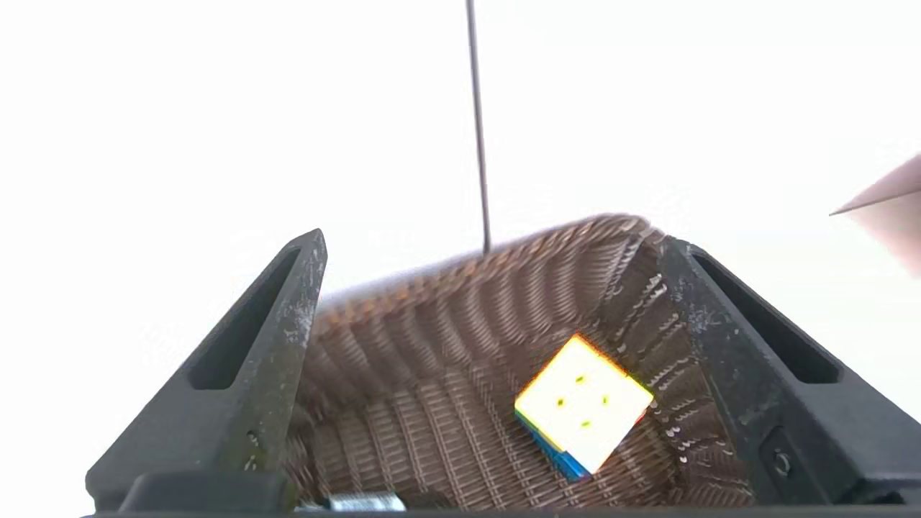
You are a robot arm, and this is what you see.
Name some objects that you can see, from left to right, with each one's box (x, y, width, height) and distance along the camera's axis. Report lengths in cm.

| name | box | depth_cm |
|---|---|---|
| brown wicker basket | [286, 215, 467, 294] | 34.9 |
| rubik's cube | [515, 335, 138, 146] | 27.5 |

